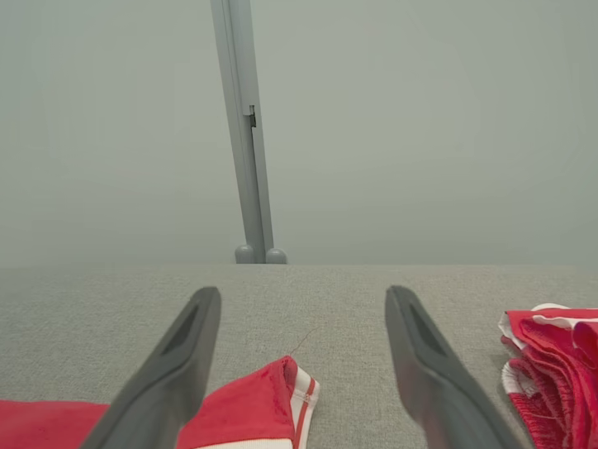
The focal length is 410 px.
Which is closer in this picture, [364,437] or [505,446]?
[505,446]

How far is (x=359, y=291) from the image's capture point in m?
0.404

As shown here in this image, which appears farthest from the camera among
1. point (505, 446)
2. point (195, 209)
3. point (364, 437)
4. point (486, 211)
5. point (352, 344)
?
point (195, 209)

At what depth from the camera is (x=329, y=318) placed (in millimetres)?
357

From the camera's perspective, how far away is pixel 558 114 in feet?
2.098

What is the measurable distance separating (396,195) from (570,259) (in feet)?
1.093

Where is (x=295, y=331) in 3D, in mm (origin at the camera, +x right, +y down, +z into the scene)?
(-5, 91, 338)

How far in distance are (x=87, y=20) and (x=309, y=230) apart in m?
0.512

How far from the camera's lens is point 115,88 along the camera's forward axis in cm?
72.8

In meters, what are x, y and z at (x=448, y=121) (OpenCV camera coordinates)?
(0.235, -0.164, 0.666)

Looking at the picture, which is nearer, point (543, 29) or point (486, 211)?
point (543, 29)

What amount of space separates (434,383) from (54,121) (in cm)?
86.9

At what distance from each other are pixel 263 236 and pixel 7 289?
44.6 cm

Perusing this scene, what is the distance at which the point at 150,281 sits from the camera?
0.445m

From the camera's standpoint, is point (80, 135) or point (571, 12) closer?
point (571, 12)

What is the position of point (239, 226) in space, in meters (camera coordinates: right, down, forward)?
(-0.120, 0.003, 0.806)

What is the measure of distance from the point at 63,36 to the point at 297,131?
428 mm

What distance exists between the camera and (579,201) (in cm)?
68.4

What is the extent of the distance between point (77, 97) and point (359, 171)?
1.712 feet

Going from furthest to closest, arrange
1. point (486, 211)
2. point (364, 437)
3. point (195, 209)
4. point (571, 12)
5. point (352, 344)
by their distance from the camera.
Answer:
point (195, 209), point (486, 211), point (571, 12), point (352, 344), point (364, 437)

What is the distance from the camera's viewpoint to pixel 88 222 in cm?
84.0

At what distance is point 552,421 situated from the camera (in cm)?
23.2

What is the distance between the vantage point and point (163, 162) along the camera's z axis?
771 mm
